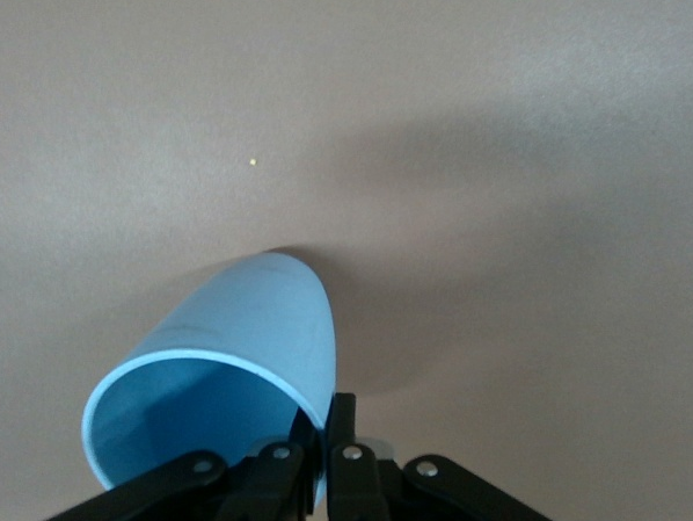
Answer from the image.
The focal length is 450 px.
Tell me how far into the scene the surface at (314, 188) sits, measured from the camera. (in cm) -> About 22.4cm.
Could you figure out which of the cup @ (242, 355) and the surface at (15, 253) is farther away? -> The surface at (15, 253), by depth.
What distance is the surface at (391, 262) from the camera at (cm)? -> The depth is 23.3cm.
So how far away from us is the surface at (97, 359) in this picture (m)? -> The camera is 0.241m from the surface at (97, 359).
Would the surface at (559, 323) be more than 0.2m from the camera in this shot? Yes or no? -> yes
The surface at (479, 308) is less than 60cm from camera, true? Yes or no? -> yes
